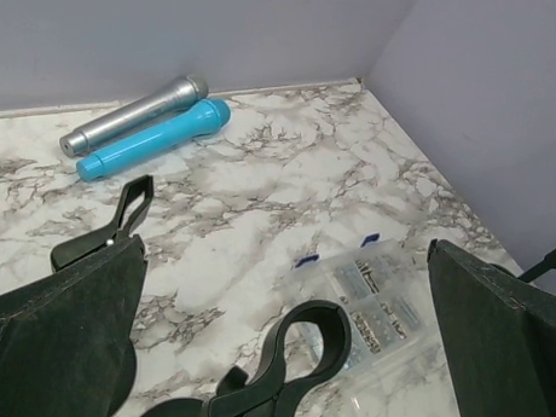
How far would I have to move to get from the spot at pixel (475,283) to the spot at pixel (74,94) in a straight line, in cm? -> 63 centimeters
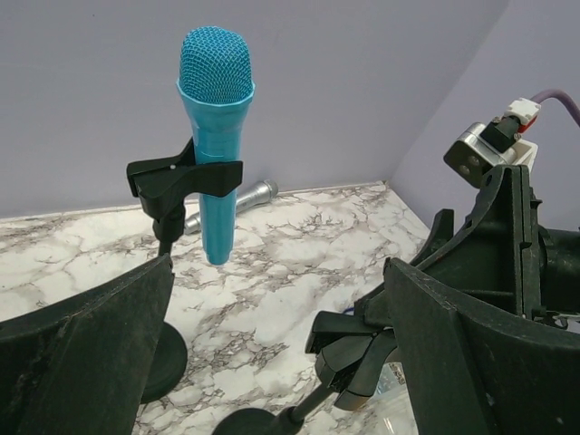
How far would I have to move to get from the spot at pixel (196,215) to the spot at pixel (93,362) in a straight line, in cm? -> 56 centimeters
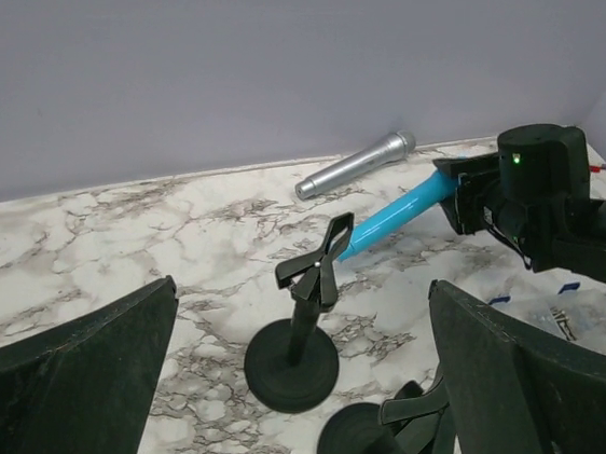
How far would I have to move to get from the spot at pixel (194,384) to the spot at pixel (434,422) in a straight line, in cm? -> 30 centimeters
